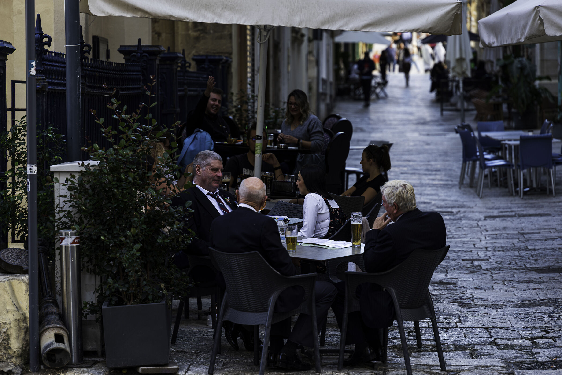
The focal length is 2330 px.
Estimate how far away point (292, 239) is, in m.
15.71
